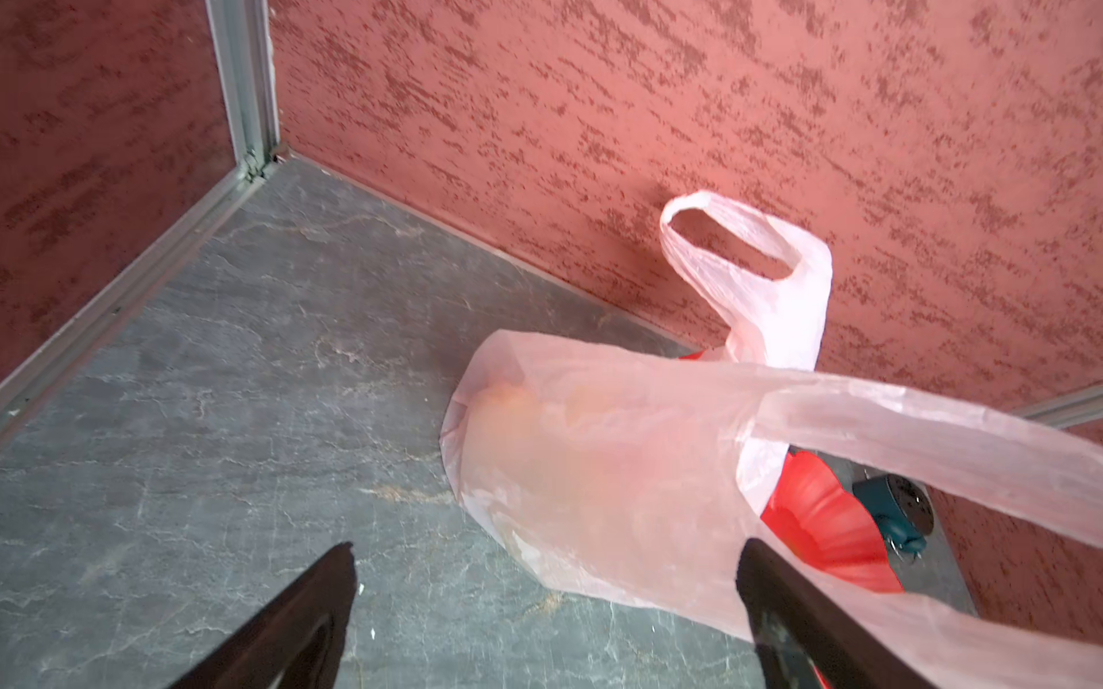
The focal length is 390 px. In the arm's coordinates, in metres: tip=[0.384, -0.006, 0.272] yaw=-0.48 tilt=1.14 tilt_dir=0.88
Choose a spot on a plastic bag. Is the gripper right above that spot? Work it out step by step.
Plastic bag: at (771, 312)
Spot straight below the gripper: (394, 618)
Offset right in the image: about 0.197 m
Offset up in the image: about 0.167 m
Image right, in the arm's axes = (cos(yaw), sin(yaw)) = (cos(-0.48), sin(-0.48)) = (0.887, -0.462)
Image up, in the arm's axes = (-sin(yaw), cos(yaw)) = (0.462, 0.887)
Move = offset right * image right + offset up * image up = 0.197 * (0.887, -0.462) + 0.167 * (0.462, 0.887) = (0.252, 0.057) m
Target = tip + move = (0.384, -0.006) + (0.252, 0.057) = (0.636, 0.051) m
Length of the move = sqrt(0.252^2 + 0.057^2) = 0.258 m
Lined up (within 0.02 m)? 0.258 >= 0.02, so no
